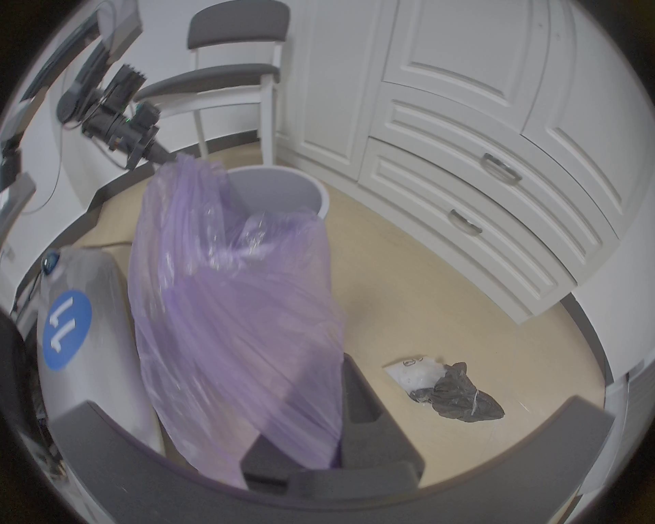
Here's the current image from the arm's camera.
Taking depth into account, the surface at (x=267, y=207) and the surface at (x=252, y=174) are 74 mm apart.
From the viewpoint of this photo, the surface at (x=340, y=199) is 699 mm away.
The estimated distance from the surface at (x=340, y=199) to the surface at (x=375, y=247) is 278 mm.
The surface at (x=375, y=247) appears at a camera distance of 544 mm.
